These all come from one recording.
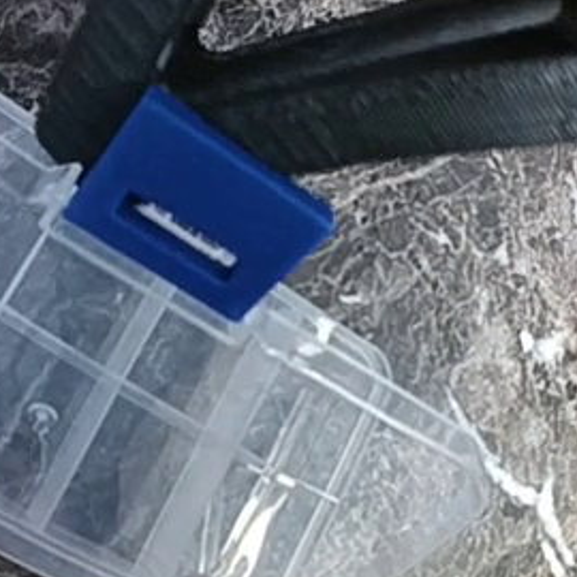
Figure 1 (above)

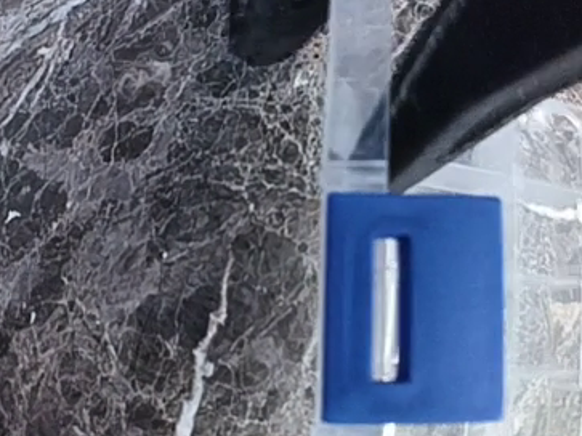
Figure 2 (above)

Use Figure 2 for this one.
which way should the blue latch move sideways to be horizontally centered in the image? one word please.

Left

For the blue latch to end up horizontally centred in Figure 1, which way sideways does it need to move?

Right

